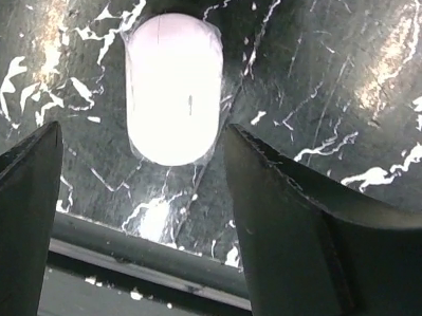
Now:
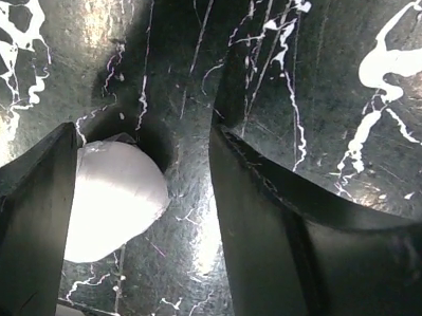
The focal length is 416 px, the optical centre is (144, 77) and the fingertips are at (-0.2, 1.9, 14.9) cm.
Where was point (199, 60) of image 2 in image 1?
out of view
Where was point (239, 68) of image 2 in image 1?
out of view
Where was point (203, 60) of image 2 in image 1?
out of view
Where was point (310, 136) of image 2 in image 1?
out of view
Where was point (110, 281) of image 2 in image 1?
[179, 203]
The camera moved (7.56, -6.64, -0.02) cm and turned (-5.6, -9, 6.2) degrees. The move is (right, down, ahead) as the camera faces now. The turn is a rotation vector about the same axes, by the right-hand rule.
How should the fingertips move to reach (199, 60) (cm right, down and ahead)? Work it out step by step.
Same point in image 1: out of view, so can't triangulate
Estimated depth ≈ 14.0 cm
Right of the camera = (x - centre x) * depth / focal length = (199 - 144) * 14.0 / 416 = 1.9 cm
Down from the camera = (y - centre y) * depth / focal length = (60 - 77) * 14.0 / 416 = -0.6 cm
From the fingertips = (right, down, depth) - fingertips = (1.9, -0.6, 14.0) - (-0.2, 1.9, 14.9) = (2.1, -2.5, -0.9) cm
Is that point where the fingertips would close? no
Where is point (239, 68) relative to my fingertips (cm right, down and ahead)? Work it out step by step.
Same point in image 1: out of view, so can't triangulate
Estimated depth ≈ 13.7 cm
Right of the camera = (x - centre x) * depth / focal length = (239 - 144) * 13.7 / 416 = 3.1 cm
Down from the camera = (y - centre y) * depth / focal length = (68 - 77) * 13.7 / 416 = -0.3 cm
From the fingertips = (right, down, depth) - fingertips = (3.1, -0.3, 13.7) - (-0.2, 1.9, 14.9) = (3.3, -2.2, -1.2) cm
Is that point where the fingertips would close? no
